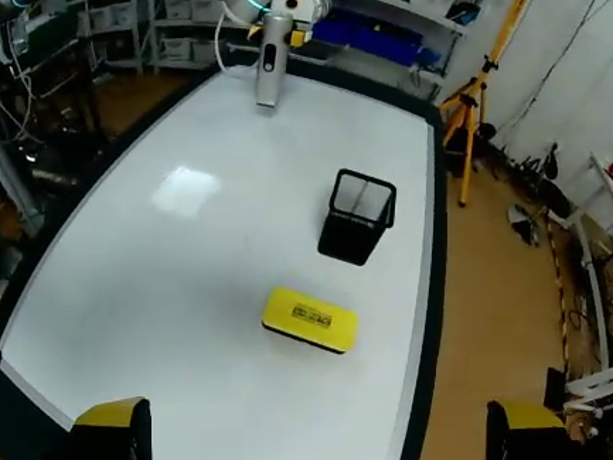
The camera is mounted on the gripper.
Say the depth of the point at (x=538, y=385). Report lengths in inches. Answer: About 42.3 inches.
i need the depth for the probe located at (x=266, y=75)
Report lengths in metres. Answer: I'd estimate 0.493 metres.
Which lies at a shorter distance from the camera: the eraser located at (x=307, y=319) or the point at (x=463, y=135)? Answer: The eraser located at (x=307, y=319) is closest.
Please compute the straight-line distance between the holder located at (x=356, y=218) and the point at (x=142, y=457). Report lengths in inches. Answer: Looks like 12.4 inches.
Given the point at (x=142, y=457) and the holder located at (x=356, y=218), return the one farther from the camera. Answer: The holder located at (x=356, y=218), I'd say.
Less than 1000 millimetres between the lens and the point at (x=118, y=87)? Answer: nope
